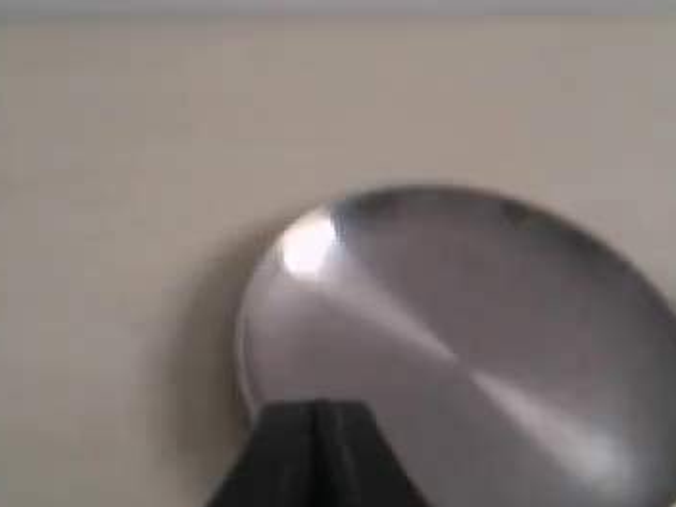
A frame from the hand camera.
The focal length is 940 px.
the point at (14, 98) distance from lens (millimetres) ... 498
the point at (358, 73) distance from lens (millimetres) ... 553
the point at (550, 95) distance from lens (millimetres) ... 565
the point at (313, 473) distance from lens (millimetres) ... 98
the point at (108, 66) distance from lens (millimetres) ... 527
